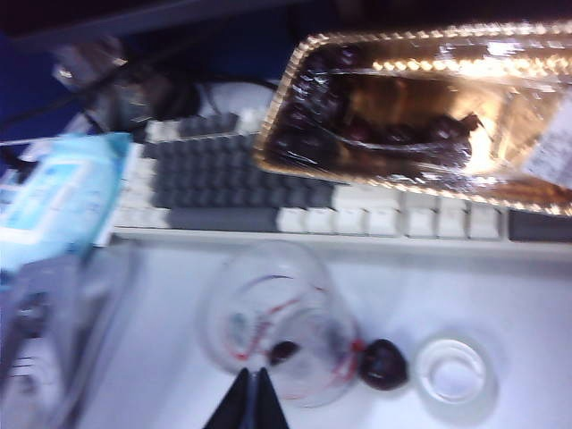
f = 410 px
[request] Left/right offset of the cherry with respect to the end effector? Tell me briefly.
[reply] Probably 0.063 meters right.
[request] Estimate how much forward motion is left before the fingertips draw level with the cherry. Answer in a sentence.
[reply] The cherry is 0.103 meters ahead.
